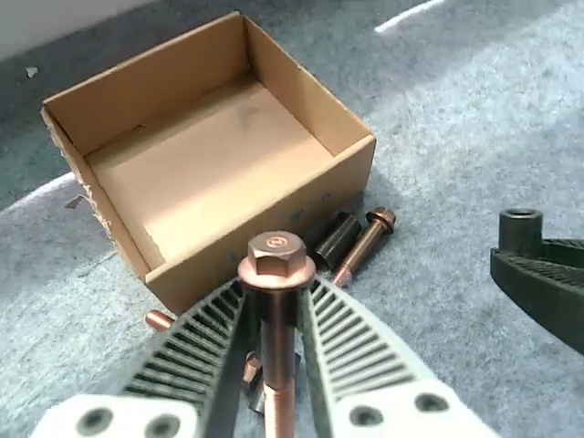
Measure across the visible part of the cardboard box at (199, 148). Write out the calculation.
Actual span: about 15.9 cm
Opposite edges: (97, 217), (310, 75)
Apparent span = sqrt((310 - 97)^2 + (217 - 75)^2) = 256 px
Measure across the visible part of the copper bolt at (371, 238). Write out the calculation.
Actual span: about 5.3 cm
Opposite edges: (348, 284), (386, 209)
Apparent span = sqrt((386 - 348)^2 + (284 - 209)^2) = 84 px
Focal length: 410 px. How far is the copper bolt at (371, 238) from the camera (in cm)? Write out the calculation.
Depth = focal length * actual span / apparent span = 410 * 5.3 / 84 = 25.9 cm
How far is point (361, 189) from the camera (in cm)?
28.1
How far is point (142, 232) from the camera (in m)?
0.273
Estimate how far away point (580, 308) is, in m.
0.143
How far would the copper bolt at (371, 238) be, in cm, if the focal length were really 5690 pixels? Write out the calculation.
Depth = focal length * actual span / apparent span = 5690 * 5.3 / 84 = 359.0 cm
